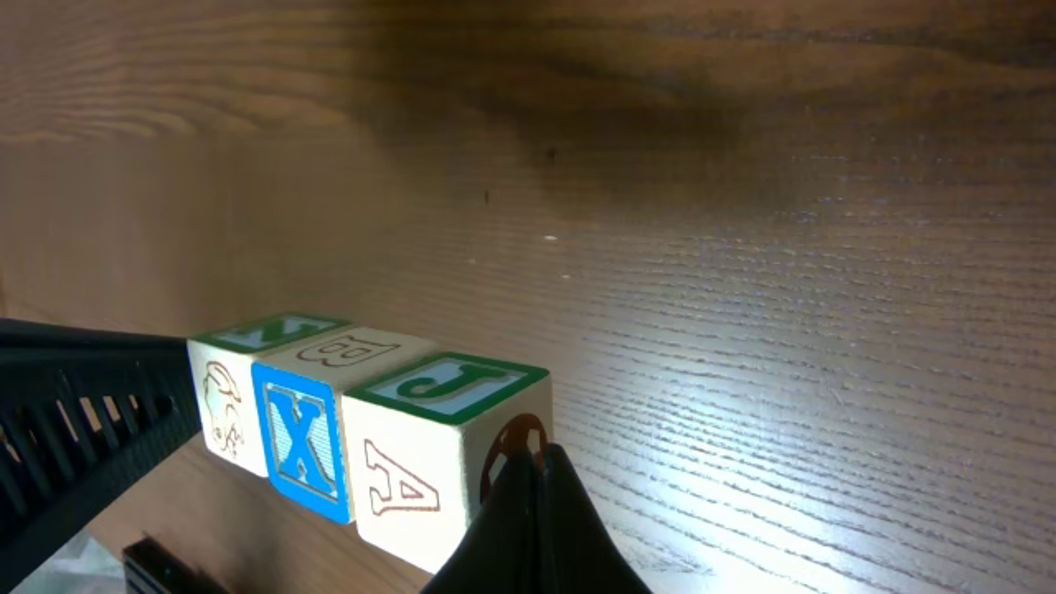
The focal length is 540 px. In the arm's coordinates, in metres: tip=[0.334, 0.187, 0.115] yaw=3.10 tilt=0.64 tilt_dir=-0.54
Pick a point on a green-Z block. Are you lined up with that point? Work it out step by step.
Green-Z block: pixel (452, 385)
Spot straight below the gripper: (708, 352)
Error right in the picture ≈ -0.018 m
Error up in the picture ≈ 0.016 m, after correcting for the viewing angle (in raw pixels, the point is below the landing spot)
Picture right, in the arm's axes = (cos(yaw), sin(yaw)) = (cos(3.10), sin(3.10)) = (-0.999, 0.042)
Picture up, in the arm's axes = (-sin(yaw), cos(yaw)) = (-0.042, -0.999)
Move = error right × picture right + error up × picture up = -0.018 × (-0.999, 0.042) + 0.016 × (-0.042, -0.999) = (0.017, -0.017) m
Goal = tip + move = (0.334, 0.187) + (0.017, -0.017) = (0.351, 0.170) m
Distance to move = √(0.017² + (-0.017)²) = 0.024 m
Lined up (within 0.02 m)? 0.024 ≥ 0.02, so no
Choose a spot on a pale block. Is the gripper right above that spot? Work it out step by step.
Pale block: pixel (225, 352)
Spot straight below the gripper: (708, 352)
Error right in the picture ≈ -0.073 m
Error up in the picture ≈ 0.018 m
Picture right, in the arm's axes = (cos(yaw), sin(yaw)) = (cos(3.10), sin(3.10)) = (-0.999, 0.042)
Picture up, in the arm's axes = (-sin(yaw), cos(yaw)) = (-0.042, -0.999)
Move = error right × picture right + error up × picture up = -0.073 × (-0.999, 0.042) + 0.018 × (-0.042, -0.999) = (0.072, -0.021) m
Goal = tip + move = (0.334, 0.187) + (0.072, -0.021) = (0.406, 0.166) m
Distance to move = √(0.072² + (-0.021)²) = 0.075 m
Lined up (within 0.02 m)? 0.075 ≥ 0.02, so no
